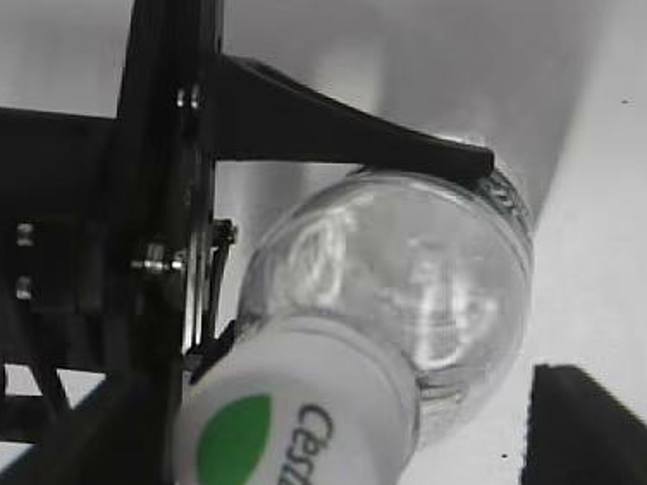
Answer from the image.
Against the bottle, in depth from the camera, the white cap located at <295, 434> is closer.
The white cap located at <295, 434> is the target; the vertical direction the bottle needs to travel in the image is down.
